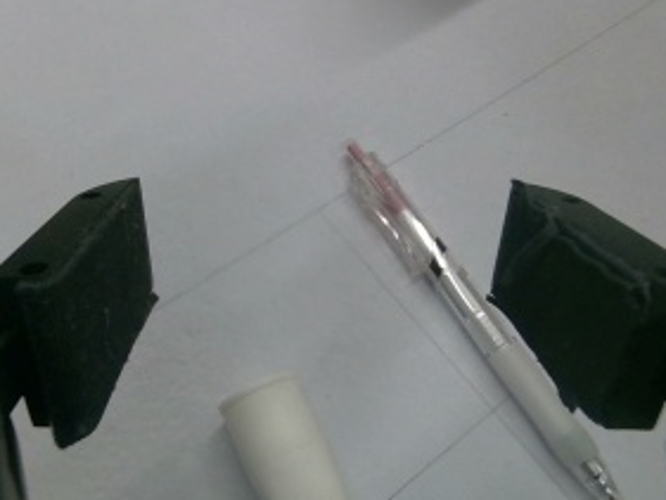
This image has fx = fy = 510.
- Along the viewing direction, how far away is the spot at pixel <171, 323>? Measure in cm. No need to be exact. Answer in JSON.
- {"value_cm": 17}
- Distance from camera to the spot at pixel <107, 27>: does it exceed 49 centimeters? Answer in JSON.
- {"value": false}
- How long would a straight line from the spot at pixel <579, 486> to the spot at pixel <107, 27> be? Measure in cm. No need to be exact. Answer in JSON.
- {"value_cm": 26}
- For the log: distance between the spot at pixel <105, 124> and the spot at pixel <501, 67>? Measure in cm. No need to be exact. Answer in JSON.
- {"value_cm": 17}
